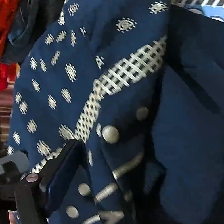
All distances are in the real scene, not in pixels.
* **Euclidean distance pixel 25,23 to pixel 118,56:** 249 millimeters
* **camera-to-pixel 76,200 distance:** 104 millimeters
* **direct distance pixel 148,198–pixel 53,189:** 48 millimeters
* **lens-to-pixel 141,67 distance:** 87 millimeters
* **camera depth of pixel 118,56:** 93 millimeters
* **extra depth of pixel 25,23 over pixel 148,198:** 166 millimeters
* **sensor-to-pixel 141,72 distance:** 87 millimeters
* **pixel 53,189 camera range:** 76 millimeters
